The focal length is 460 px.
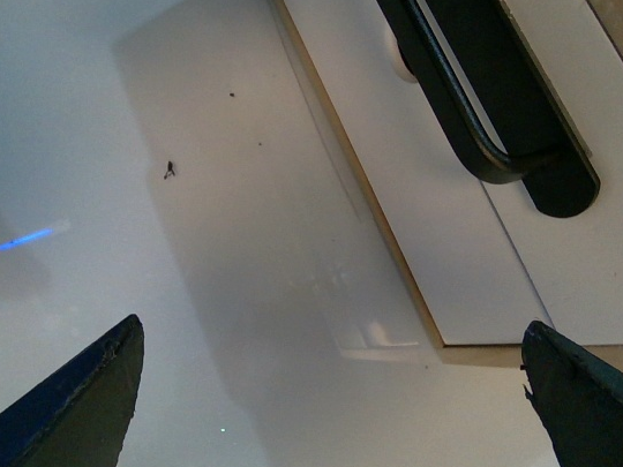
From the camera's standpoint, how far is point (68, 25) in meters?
0.316

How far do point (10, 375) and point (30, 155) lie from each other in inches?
5.39

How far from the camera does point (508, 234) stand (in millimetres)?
215

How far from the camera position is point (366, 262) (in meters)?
0.331

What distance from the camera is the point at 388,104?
0.868 ft

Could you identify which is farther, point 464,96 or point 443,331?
point 443,331

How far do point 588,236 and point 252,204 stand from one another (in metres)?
0.206

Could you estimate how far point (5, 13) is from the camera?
1.007 ft

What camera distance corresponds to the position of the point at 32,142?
0.291 meters

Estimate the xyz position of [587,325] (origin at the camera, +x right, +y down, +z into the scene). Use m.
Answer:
(0.113, 0.038, 0.191)

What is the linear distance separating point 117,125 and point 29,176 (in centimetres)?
6.5

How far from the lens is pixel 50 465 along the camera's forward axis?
0.067 meters

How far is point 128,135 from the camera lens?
30.9 cm

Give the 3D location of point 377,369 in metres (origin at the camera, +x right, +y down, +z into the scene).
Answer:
(0.045, 0.093, 0.315)

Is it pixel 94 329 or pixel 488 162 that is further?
pixel 94 329

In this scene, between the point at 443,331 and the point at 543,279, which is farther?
the point at 443,331

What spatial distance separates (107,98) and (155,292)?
13.9 centimetres

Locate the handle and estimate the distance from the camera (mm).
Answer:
(479,88), 174 mm
